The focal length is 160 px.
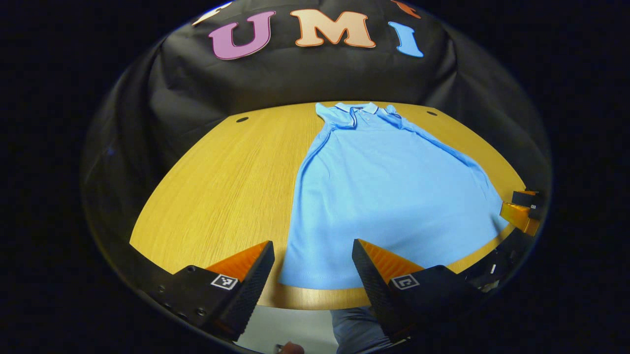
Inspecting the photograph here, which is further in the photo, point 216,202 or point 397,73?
point 397,73

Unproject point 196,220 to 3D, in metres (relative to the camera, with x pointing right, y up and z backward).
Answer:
(-0.197, -0.077, -0.198)

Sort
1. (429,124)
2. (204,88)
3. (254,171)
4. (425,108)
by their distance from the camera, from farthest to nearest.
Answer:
(425,108) > (204,88) > (429,124) > (254,171)

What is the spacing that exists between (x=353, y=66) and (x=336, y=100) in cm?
20.1

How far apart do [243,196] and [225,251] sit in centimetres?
10.6

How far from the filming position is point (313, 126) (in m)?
0.409

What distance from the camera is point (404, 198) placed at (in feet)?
0.659

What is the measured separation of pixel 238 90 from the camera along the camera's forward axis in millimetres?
535

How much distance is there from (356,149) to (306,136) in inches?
5.01

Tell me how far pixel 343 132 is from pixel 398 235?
294 millimetres

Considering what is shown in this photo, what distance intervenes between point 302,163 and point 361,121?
25.6 cm

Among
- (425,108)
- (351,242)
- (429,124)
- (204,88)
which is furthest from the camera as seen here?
(425,108)

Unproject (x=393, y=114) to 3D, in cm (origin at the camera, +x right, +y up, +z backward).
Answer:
(22.2, 21.1, -37.2)

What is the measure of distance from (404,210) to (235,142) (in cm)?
44.0

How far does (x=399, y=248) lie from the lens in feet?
0.483

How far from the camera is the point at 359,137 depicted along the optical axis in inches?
13.34

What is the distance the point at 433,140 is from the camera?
0.979 feet

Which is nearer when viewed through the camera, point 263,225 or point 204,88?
point 263,225

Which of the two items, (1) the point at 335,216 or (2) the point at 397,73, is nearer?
(1) the point at 335,216

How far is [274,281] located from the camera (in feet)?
0.434

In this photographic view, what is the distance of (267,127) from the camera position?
44.1 centimetres

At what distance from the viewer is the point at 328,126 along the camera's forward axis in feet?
1.230

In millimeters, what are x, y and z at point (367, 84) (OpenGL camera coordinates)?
(234, 479, -547)
